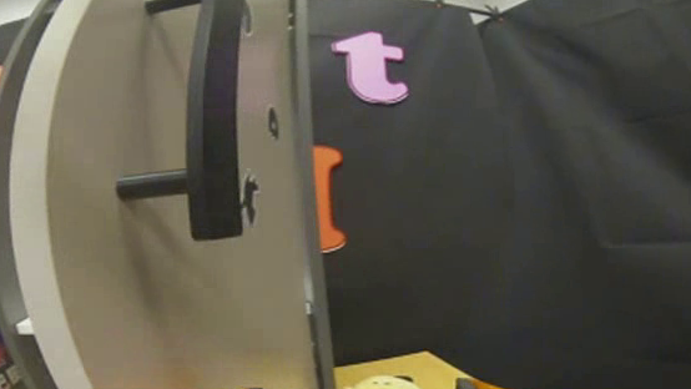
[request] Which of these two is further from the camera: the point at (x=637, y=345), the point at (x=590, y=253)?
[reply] the point at (x=590, y=253)
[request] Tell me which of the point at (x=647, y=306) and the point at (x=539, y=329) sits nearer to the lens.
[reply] the point at (x=647, y=306)
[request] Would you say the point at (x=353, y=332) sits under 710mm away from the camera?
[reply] no
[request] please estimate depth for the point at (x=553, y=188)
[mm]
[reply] 1108mm
